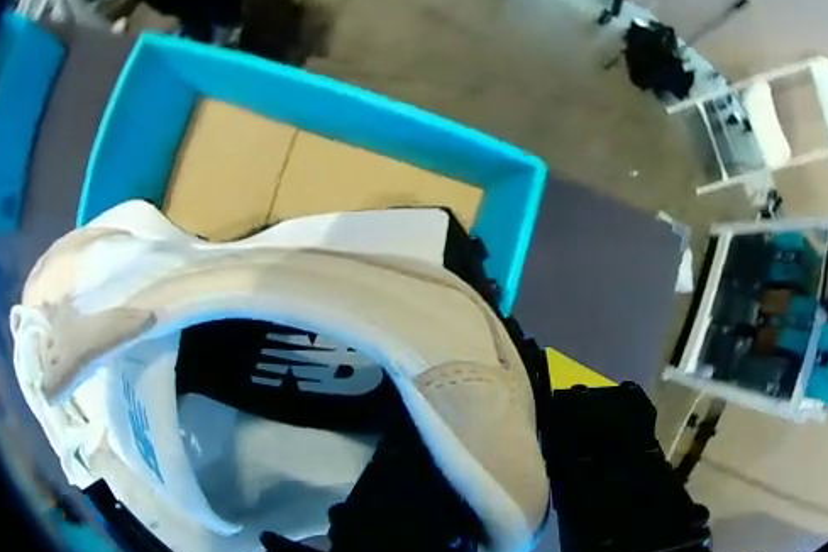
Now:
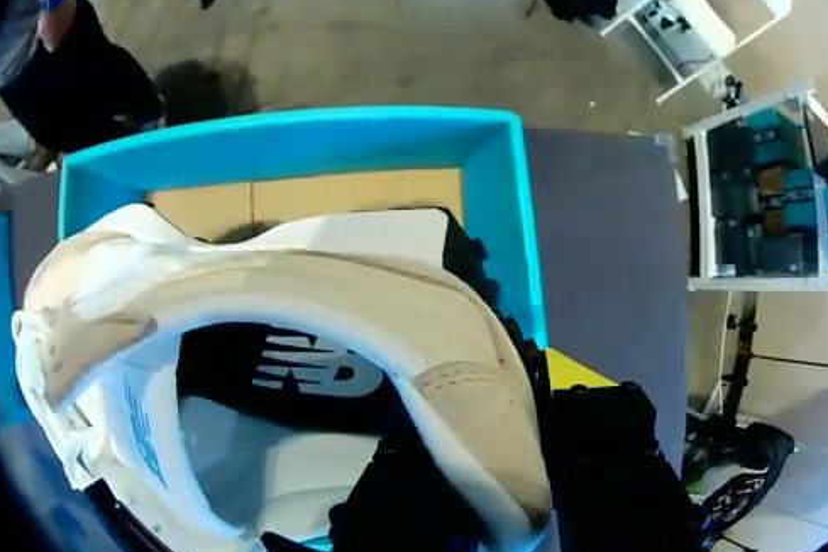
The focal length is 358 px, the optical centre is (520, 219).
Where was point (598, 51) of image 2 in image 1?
[658, 125]
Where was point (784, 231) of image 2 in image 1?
[772, 351]
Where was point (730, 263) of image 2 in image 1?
[711, 364]
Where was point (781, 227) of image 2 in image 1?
[770, 346]
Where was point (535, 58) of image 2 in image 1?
[598, 111]
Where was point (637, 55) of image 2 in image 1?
[694, 141]
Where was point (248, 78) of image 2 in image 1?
[329, 26]
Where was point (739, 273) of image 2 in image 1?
[715, 377]
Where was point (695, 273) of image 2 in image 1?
[674, 363]
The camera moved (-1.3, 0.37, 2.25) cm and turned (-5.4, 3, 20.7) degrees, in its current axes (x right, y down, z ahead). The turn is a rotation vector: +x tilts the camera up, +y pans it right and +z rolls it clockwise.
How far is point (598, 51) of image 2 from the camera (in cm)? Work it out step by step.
Match in image 1: (658, 125)
Lens distortion: too large to triangulate
Estimated depth ≈ 148.5 cm
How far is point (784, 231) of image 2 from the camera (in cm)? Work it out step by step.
Match in image 1: (772, 351)
Lens distortion: too large to triangulate
Estimated depth ≈ 113.5 cm
